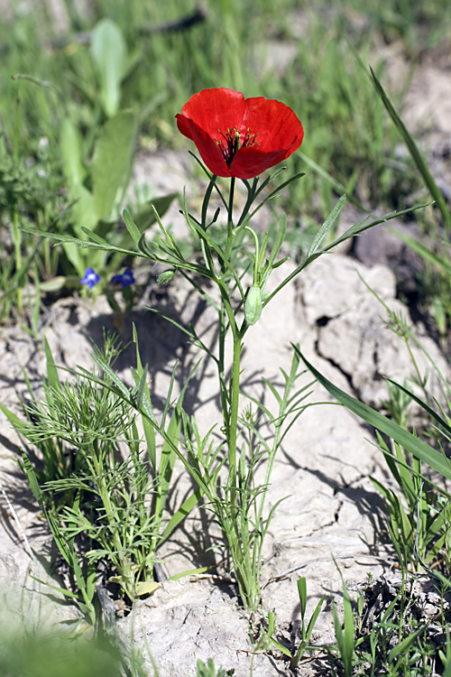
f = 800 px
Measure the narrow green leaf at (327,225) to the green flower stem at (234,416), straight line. about 0.088 m
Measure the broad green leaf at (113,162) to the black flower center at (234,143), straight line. about 0.200 m
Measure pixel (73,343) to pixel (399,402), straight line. about 0.190 m
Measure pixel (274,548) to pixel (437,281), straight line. about 0.219 m
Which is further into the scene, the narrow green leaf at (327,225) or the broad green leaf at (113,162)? the broad green leaf
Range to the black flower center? about 0.316 m
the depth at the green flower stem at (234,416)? about 0.335 m
